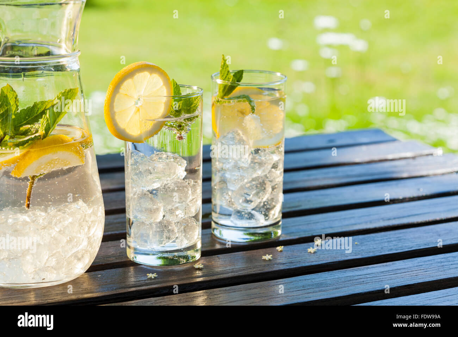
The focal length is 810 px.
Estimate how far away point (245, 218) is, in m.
0.73
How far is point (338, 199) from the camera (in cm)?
82.4
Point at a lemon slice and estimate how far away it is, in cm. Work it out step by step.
Position in the image: (137, 102)
Endpoints: (123, 140), (153, 65)
Size in pixels = √((153 − 123)² + (140 − 65)²) = 81 px
Actual size ≈ 6.6 cm
Distance = focal length × actual size ÷ size in pixels = 810 × 6.6 ÷ 81 = 66.0 cm
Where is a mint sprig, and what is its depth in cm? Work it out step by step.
Position in the image: (181, 111)
Endpoints: (175, 81), (180, 139)
Size in pixels = √((180 − 175)² + (139 − 81)²) = 58 px
Actual size ≈ 4.9 cm
Distance = focal length × actual size ÷ size in pixels = 810 × 4.9 ÷ 58 = 68.4 cm
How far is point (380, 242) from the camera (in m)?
0.73
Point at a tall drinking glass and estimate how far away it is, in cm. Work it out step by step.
Position in the image: (167, 188)
Endpoints: (155, 265), (182, 85)
Size in pixels = √((182 − 155)² + (265 − 85)²) = 182 px
Actual size ≈ 15.3 cm
Distance = focal length × actual size ÷ size in pixels = 810 × 15.3 ÷ 182 = 68.1 cm
